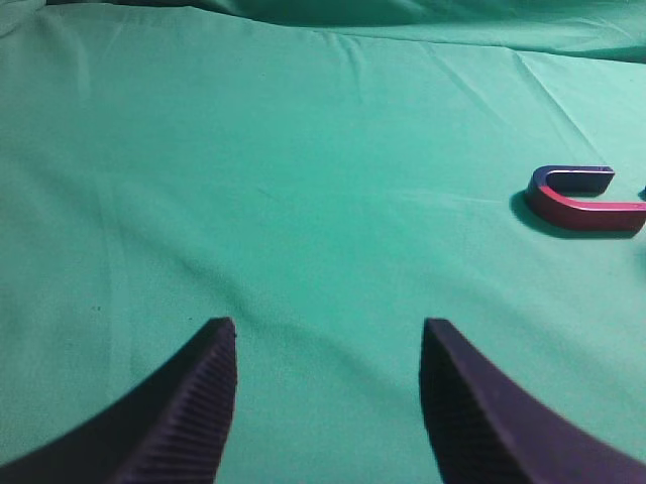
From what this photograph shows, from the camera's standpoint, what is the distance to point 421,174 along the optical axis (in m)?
0.37

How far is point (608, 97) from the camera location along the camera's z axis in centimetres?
50.0

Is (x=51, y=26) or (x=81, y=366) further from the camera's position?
(x=51, y=26)

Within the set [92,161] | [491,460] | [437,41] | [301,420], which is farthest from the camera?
[437,41]

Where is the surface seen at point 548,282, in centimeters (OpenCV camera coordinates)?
(13.1, 3.3, 29.1)

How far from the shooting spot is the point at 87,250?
27.5 cm

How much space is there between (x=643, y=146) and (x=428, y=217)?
0.24 meters

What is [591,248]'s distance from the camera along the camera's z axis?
0.32 meters

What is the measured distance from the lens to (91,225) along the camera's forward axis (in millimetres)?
291

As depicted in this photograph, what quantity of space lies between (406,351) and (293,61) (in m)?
0.35

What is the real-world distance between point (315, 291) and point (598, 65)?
479mm

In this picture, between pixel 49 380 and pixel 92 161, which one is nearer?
pixel 49 380

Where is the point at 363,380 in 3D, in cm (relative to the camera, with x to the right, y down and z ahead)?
(1.9, 7.1, 22.9)

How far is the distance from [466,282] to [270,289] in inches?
4.41

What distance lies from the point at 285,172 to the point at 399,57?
24.5 cm

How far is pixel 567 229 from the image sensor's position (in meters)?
0.33

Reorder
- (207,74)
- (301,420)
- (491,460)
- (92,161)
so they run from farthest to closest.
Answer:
(207,74), (92,161), (301,420), (491,460)

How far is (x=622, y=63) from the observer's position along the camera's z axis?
1.901 feet

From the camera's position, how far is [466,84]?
49.0 centimetres

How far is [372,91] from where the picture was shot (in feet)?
1.52

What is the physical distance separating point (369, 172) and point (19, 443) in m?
0.26

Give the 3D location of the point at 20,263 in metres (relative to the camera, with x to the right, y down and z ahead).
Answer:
(-0.159, 0.020, 0.263)

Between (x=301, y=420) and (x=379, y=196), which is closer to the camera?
(x=301, y=420)
